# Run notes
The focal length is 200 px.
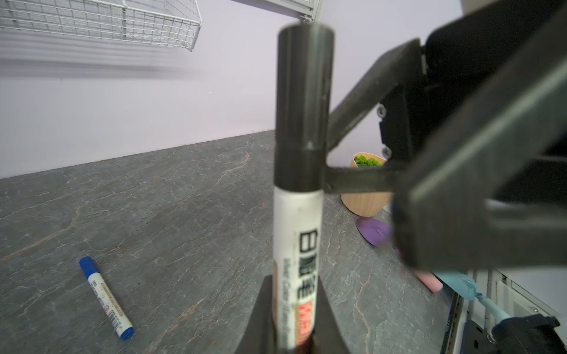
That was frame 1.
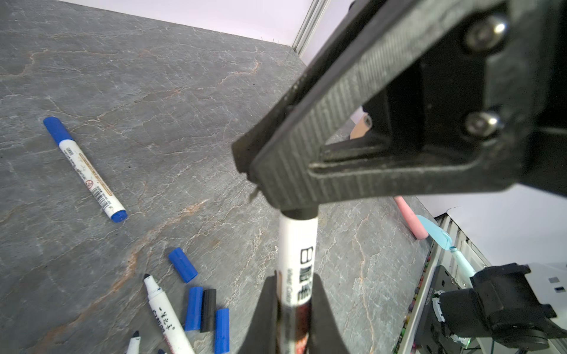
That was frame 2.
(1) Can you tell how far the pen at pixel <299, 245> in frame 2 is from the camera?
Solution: 67 millimetres
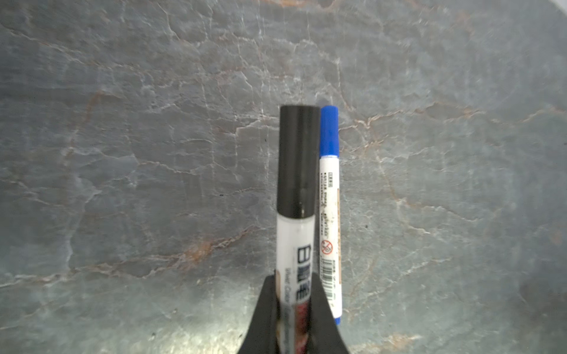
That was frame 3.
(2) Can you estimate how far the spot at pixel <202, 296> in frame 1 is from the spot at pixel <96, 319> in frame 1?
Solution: 127 millimetres
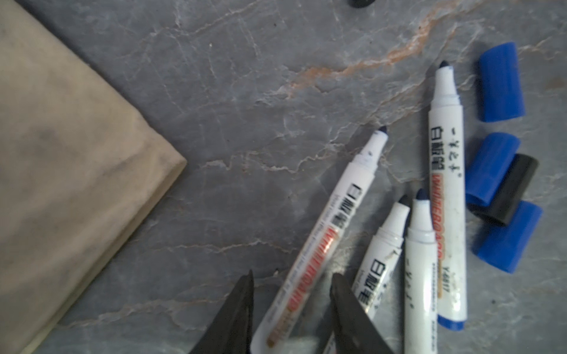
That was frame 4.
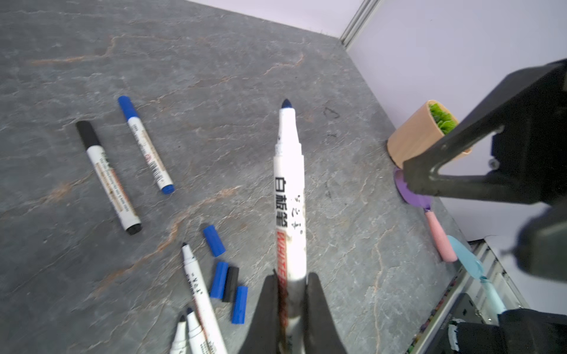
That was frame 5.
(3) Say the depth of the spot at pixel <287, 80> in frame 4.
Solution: 104 millimetres
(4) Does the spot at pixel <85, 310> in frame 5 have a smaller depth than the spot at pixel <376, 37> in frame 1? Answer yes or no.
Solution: yes
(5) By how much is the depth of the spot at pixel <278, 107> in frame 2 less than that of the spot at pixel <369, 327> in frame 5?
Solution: 220 millimetres
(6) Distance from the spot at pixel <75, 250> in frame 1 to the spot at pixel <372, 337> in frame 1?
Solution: 489 millimetres
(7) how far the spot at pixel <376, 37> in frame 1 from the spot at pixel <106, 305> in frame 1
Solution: 790 millimetres
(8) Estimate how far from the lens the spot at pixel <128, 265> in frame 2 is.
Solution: 194 millimetres
